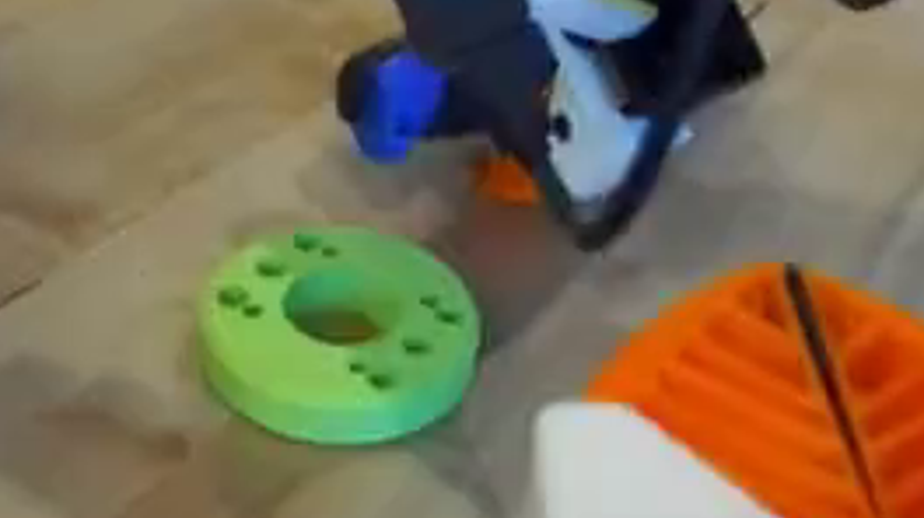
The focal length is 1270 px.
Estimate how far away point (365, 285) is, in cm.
42.1
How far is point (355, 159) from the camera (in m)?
0.51
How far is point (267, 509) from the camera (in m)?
0.36
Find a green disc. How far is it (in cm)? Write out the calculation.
Position in the image: (337, 316)
Edges: (204, 336), (477, 336)
Size in pixels = 477 − 204 = 273 px
Actual size ≈ 8.4 cm
Depth = focal length × actual size / size in pixels = 1270 × 8.4 / 273 = 39.1 cm
